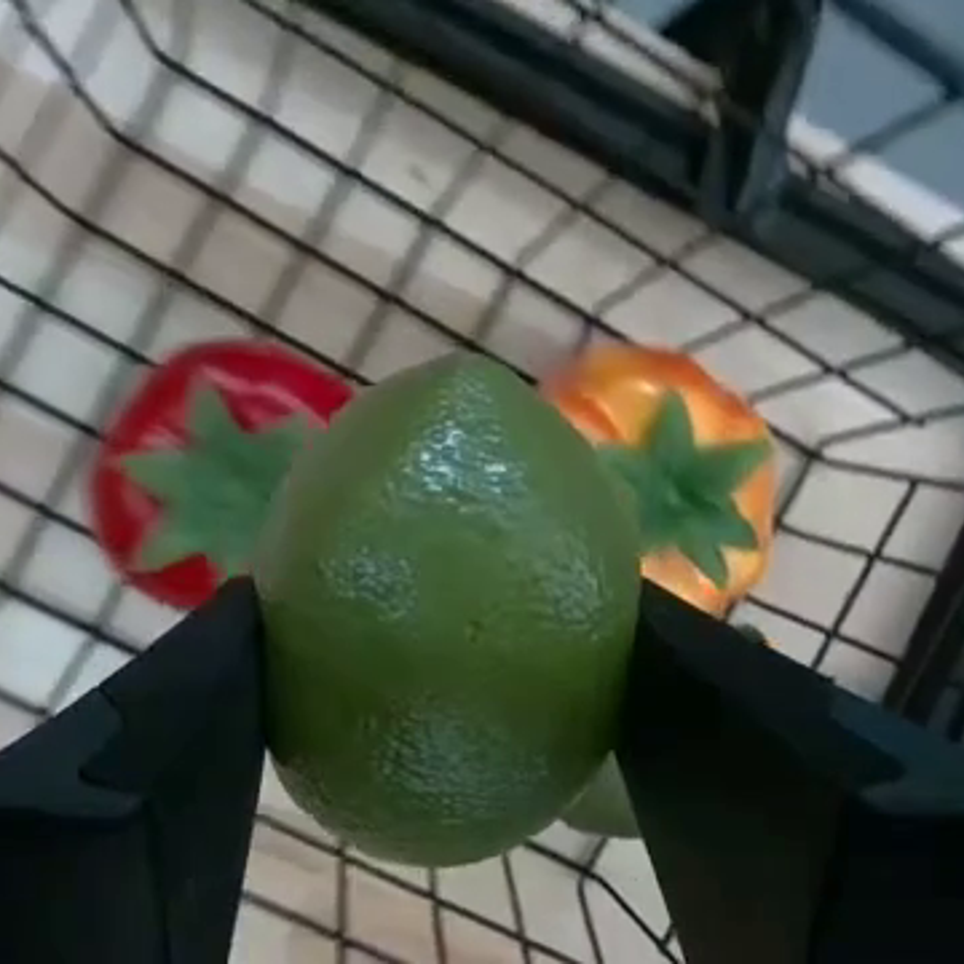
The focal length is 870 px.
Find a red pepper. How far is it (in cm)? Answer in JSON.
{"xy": [191, 480], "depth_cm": 18.9}
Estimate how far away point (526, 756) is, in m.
0.092
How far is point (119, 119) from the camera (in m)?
0.244
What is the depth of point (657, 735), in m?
0.087
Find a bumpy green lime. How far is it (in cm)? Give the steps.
Pixel: (448, 603)
Endpoints: (427, 362), (474, 860)
Size in pixels = √((474 − 427)² + (860 − 362)²) = 500 px
Actual size ≈ 5.6 cm
Distance = focal length × actual size / size in pixels = 870 × 5.6 / 500 = 9.7 cm
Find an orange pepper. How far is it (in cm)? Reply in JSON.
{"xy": [676, 461], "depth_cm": 20.3}
